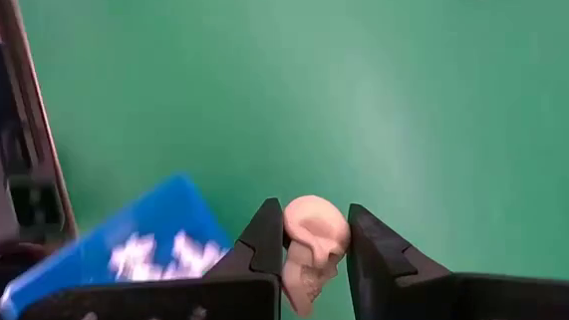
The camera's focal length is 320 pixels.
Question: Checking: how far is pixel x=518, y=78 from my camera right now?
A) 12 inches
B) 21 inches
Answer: A)

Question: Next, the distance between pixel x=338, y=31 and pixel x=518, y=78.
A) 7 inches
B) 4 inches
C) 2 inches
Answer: A)

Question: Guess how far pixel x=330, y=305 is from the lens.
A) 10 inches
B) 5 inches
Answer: A)

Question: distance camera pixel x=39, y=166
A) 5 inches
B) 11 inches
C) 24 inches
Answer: B)

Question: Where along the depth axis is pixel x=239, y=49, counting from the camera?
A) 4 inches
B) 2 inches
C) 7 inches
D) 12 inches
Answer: D)

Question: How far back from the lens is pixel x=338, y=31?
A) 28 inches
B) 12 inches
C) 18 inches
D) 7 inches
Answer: B)

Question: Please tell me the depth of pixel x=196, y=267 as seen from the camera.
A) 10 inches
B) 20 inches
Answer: A)

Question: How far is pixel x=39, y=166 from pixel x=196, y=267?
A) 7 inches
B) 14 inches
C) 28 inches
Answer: A)

